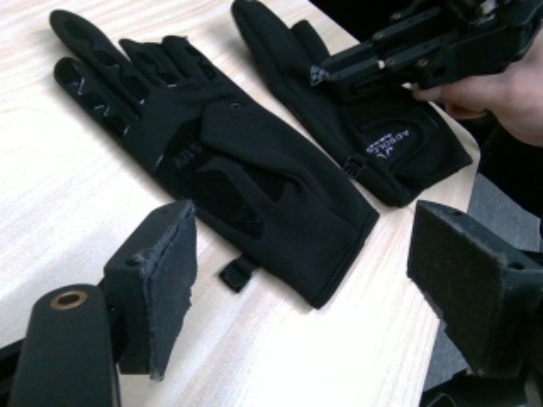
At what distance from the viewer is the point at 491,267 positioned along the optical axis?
7.1cm

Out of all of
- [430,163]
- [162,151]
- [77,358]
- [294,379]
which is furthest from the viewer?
[430,163]

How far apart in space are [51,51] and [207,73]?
0.089 metres

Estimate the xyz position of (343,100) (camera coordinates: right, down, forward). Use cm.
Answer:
(5.4, -7.8, 27.7)

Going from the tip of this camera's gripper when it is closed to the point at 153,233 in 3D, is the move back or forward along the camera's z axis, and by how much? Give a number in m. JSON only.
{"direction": "back", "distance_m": 0.034}

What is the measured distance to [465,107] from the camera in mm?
277

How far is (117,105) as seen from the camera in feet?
0.630

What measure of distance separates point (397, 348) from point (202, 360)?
0.109 meters

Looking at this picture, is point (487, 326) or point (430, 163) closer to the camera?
point (487, 326)

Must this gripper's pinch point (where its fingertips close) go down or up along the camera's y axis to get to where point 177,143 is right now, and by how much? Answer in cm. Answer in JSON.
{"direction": "up", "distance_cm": 3.9}

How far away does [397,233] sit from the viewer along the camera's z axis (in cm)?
24.9

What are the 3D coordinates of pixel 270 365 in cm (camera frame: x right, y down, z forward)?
(0.0, 7.5, 16.9)

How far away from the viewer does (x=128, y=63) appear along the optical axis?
206 mm

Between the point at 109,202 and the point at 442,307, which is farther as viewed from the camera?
the point at 109,202

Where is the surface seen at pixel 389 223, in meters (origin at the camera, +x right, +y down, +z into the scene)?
(0.080, 0.013, 0.251)

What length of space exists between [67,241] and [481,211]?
5.050 feet

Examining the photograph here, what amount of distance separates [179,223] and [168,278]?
14 millimetres

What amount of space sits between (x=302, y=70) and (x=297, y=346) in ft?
0.644

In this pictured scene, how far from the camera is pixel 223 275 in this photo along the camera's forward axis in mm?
178

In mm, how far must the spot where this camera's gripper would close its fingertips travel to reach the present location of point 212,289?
82

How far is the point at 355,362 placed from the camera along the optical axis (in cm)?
18.8

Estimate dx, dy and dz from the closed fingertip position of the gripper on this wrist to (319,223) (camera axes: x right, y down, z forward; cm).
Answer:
(1.7, 0.4, 9.3)

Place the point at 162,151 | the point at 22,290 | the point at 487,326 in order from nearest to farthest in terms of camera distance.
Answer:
1. the point at 487,326
2. the point at 22,290
3. the point at 162,151

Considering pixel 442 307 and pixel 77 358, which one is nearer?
pixel 77 358

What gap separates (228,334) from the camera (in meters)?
0.168

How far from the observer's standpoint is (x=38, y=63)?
20.0cm

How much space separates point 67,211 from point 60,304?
4.68 inches
